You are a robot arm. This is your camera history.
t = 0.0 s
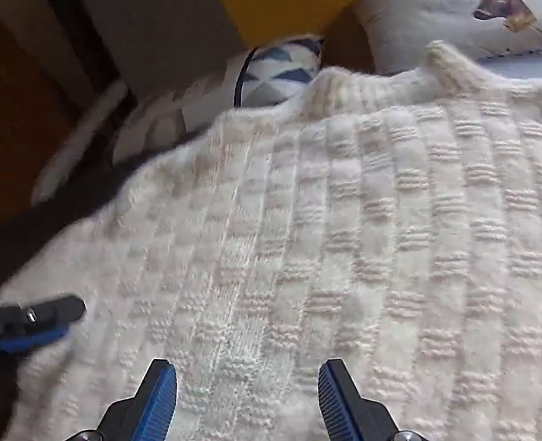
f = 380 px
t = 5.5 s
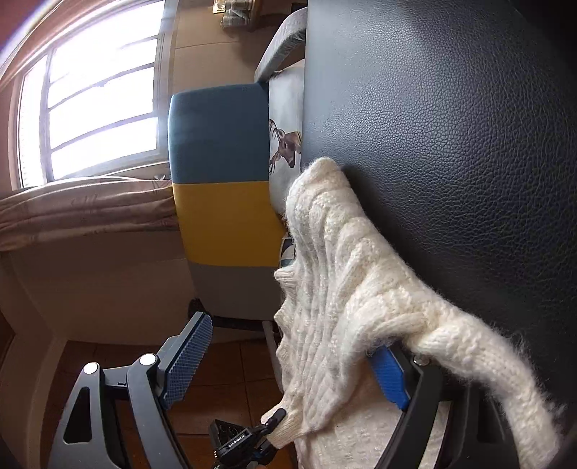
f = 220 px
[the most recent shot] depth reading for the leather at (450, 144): 7 cm
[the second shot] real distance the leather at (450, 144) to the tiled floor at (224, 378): 167 cm
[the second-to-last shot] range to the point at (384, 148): 20 cm
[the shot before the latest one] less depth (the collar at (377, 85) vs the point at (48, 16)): the collar at (377, 85)
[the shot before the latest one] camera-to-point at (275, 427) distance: 12 cm
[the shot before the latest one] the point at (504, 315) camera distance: 12 cm
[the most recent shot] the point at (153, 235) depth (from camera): 109 cm
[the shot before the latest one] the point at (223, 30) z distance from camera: 79 cm
